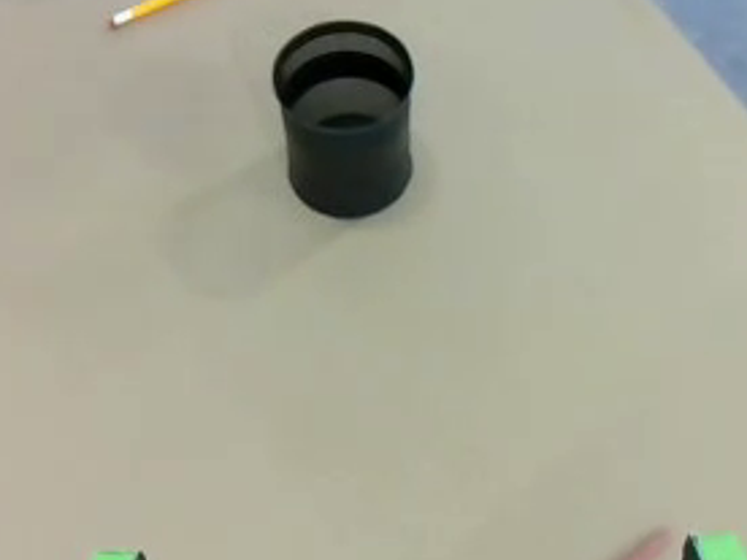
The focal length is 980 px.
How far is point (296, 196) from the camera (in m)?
0.637
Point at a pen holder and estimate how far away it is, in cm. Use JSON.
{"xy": [342, 74], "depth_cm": 61.1}
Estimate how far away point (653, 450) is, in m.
0.562
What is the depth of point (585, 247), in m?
0.619
